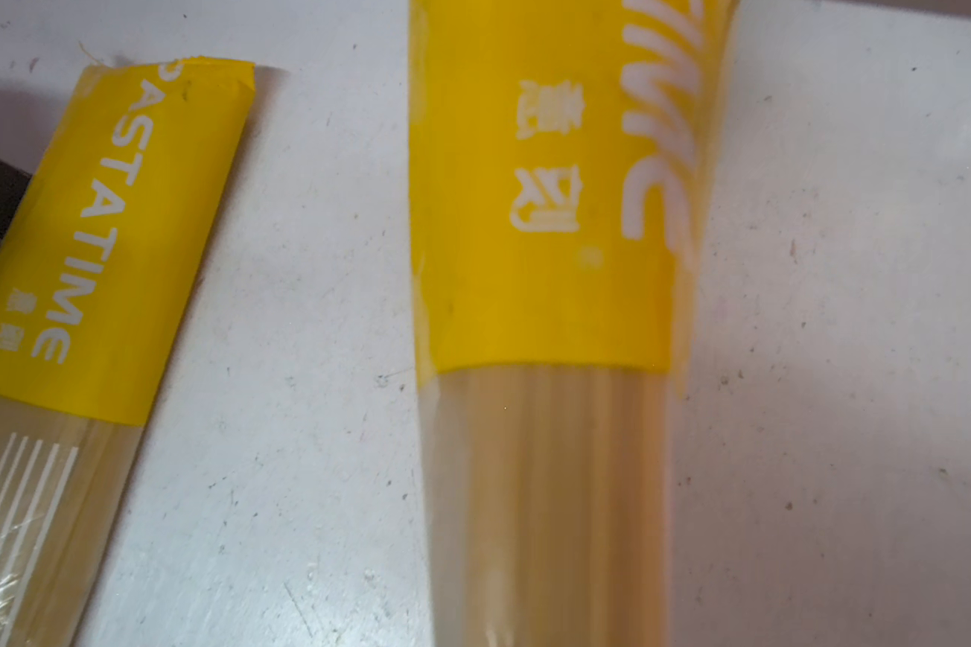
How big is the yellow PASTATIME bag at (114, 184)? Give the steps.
Actual size: about 13.6 cm
Edges: (41, 406), (155, 65)
Apparent size = sqrt((155 - 41)^2 + (406 - 65)^2) = 360 px
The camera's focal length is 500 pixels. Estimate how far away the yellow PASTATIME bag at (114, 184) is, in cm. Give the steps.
Distance = focal length * actual size / apparent size = 500 * 13.6 / 360 = 18.9 cm
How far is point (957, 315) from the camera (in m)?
0.178
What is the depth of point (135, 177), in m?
0.199
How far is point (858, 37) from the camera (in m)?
0.205
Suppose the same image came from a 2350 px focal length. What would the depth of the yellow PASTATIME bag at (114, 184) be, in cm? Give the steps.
Distance = focal length * actual size / apparent size = 2350 * 13.6 / 360 = 88.8 cm
